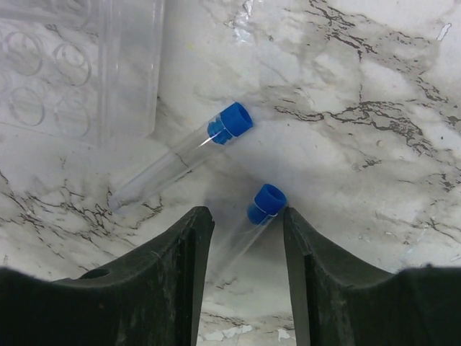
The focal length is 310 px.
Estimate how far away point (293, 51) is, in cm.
12.6
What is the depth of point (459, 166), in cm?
13.2
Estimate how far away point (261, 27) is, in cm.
12.5
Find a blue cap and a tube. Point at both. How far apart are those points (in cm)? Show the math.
Blue cap: pixel (269, 203), depth ~ 14.3 cm
Tube: pixel (230, 122), depth ~ 13.0 cm
Offset across the image ~ 3.8 cm
Depth offset = 14.3 - 13.0 = 1.3 cm
Distance = sqrt(offset across the image**2 + depth offset**2) = sqrt(3.8**2 + 1.3**2) = 4.0 cm
